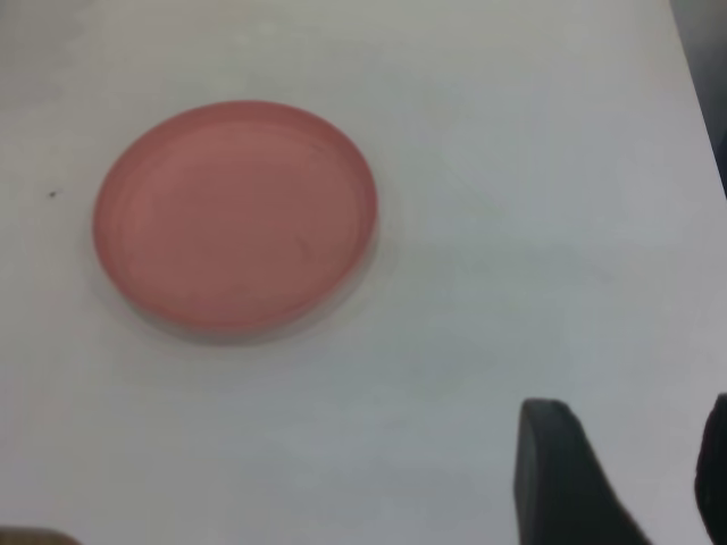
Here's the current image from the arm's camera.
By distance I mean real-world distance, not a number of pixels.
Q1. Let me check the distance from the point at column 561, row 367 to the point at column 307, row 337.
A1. About 17.1 cm apart.

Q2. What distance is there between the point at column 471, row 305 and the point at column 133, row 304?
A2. approx 23.5 cm

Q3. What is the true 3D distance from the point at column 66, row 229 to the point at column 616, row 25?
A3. The distance is about 49.9 cm.

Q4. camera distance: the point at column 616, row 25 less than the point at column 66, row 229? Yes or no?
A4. no

